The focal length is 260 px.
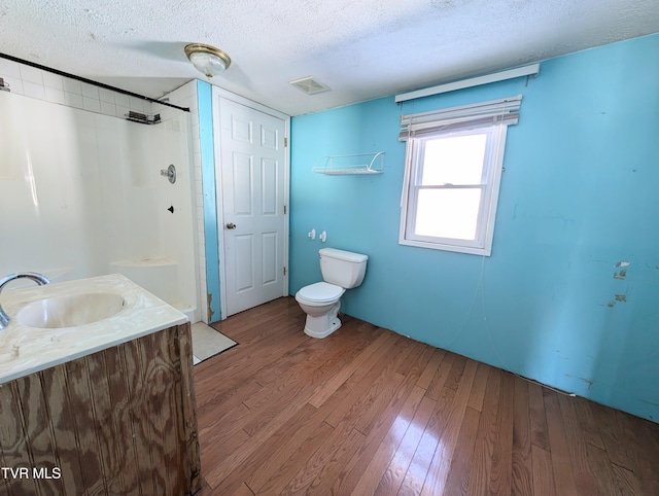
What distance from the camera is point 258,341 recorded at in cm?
216

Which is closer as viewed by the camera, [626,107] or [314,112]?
[626,107]

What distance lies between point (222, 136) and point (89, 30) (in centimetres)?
95

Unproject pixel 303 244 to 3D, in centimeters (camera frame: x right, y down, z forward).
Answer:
(-30, -4, 295)

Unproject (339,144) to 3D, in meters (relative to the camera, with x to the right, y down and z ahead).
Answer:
(0.09, -0.98, 2.48)

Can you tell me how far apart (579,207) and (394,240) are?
3.82 ft

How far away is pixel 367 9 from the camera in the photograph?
1.19m

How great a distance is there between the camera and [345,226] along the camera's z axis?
2.54 metres

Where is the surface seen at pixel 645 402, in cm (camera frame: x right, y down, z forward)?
(179, 88, 148)

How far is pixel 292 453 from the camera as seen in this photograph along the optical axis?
48.6 inches

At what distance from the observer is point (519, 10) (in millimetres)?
1175

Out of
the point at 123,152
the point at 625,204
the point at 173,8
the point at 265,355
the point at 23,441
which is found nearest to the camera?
the point at 23,441

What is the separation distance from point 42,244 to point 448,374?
3.25 m

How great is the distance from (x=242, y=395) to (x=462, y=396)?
135cm

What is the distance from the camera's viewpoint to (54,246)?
213cm

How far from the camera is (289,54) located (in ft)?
5.16

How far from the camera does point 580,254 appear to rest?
157 centimetres

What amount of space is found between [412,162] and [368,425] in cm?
184

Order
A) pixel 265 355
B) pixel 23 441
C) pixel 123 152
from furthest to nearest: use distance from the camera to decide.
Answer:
1. pixel 123 152
2. pixel 265 355
3. pixel 23 441

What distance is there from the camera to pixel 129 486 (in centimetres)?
89

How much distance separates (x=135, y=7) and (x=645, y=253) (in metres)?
2.86

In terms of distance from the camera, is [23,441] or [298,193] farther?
[298,193]

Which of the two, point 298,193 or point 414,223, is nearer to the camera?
point 414,223
